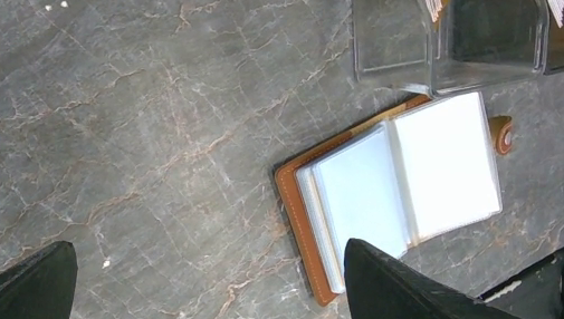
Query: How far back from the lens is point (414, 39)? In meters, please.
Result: The depth is 0.278m.
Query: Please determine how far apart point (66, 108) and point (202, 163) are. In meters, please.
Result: 0.078m
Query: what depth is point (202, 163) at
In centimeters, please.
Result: It's roughly 26.5cm from the lens.
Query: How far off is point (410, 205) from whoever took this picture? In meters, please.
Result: Point (410, 205) sits about 0.338m away.
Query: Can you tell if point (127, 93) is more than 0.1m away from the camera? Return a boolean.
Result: true
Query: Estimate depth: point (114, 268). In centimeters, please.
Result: 25.0cm from the camera.
